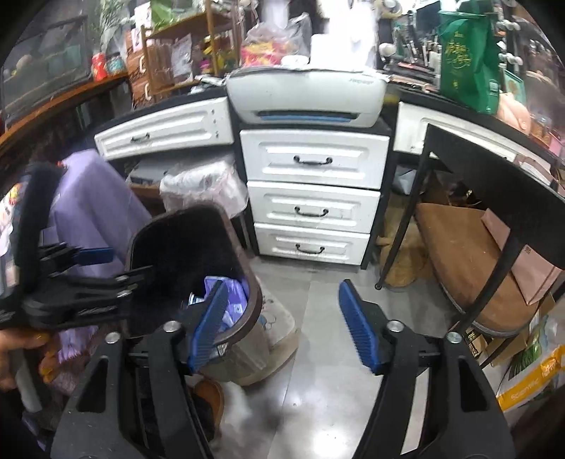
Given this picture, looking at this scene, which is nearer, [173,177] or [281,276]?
[173,177]

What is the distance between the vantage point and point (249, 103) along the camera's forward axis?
19.88 inches

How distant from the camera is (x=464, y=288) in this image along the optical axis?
12.74 inches

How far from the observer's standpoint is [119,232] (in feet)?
1.176

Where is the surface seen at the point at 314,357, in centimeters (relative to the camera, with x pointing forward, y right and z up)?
(65.7, 11.2, -44.9)

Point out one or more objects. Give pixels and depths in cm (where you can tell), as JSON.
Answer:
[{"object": "bin", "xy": [230, 226], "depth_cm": 36.5}, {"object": "green bag", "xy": [466, 53]}, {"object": "brown cushion", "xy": [470, 254]}, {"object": "purple packet", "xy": [233, 293]}, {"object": "white machine", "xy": [307, 95], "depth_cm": 45.1}]

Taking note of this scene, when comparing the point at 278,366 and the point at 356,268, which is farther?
the point at 356,268

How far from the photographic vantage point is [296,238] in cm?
82.4

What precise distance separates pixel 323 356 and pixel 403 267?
0.441 metres

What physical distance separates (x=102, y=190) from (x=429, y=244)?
729 millimetres

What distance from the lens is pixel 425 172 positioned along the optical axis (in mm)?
453

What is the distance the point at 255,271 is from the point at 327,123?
0.684 m

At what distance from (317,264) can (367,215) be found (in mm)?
362

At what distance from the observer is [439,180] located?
726 millimetres

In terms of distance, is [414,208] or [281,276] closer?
[414,208]

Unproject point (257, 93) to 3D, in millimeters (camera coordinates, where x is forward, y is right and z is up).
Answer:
(473, -63, 342)

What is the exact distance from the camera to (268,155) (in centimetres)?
62.8

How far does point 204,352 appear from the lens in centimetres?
7.1
